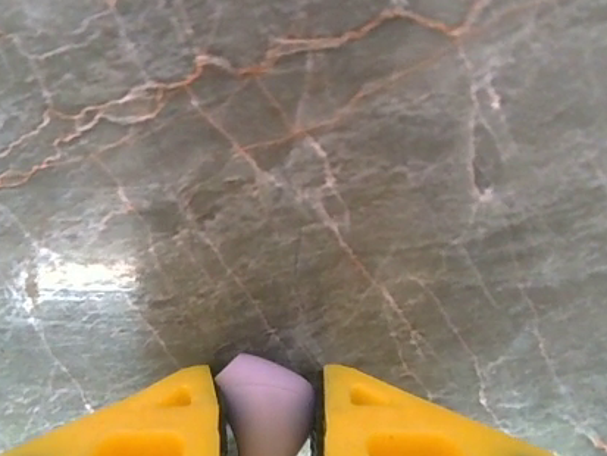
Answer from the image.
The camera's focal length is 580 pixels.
<question>Not the pixel distance, the real one: how far is the spot at (x=9, y=74) from the spot at (x=254, y=8)?</question>
<answer>About 1.4 in apart.</answer>
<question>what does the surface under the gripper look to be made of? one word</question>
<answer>Marble</answer>
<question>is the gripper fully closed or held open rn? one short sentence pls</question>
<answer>It's held partly open, with a pinkish-purple object between the jaws.</answer>
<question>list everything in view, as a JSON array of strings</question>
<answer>["yellow gripper fingers", "pinkish-purple object", "grey veined stone surface"]</answer>
<question>In this image, is the grey marbled worktop at (x=240, y=53) over 2 in away from the camera? Answer yes or no.</question>
<answer>yes</answer>
<question>Tell me how far it is between the spot at (x=573, y=247) and the grey marbled worktop at (x=240, y=53).</question>
<answer>Best guess: 2.2 in.</answer>
<question>What depth does the camera see the spot at (x=462, y=224) at?</question>
<answer>Approximately 3.3 in.</answer>
